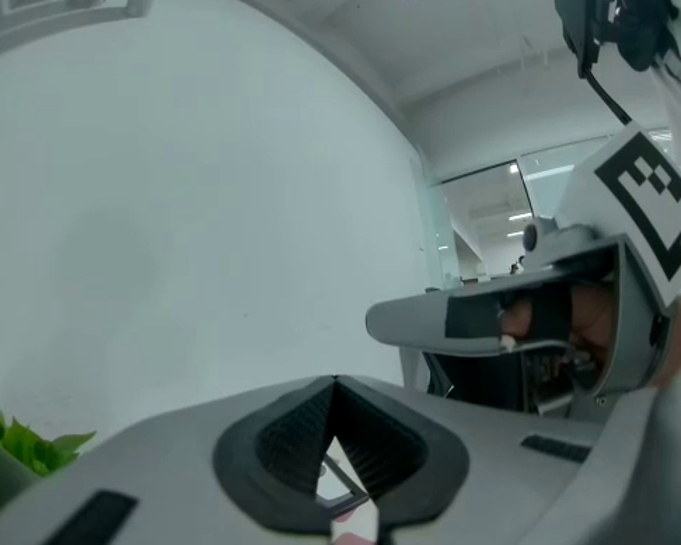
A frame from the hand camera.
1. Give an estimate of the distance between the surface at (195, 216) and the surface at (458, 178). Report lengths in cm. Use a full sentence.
A straight line from the surface at (195, 216) to the surface at (458, 178) would be 266.3 centimetres long.
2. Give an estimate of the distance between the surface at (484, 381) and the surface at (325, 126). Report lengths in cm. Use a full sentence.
A straight line from the surface at (484, 381) to the surface at (325, 126) would be 103.9 centimetres long.
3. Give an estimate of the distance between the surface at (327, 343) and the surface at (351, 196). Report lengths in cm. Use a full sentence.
A straight line from the surface at (327, 343) to the surface at (351, 196) would be 61.7 centimetres long.
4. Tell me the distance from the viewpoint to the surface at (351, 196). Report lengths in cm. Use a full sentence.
The surface at (351, 196) appears at a camera distance of 89.3 centimetres.
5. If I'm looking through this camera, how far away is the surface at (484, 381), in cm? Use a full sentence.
In camera coordinates, the surface at (484, 381) has a depth of 11.4 centimetres.
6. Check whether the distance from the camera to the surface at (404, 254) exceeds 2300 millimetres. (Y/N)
N
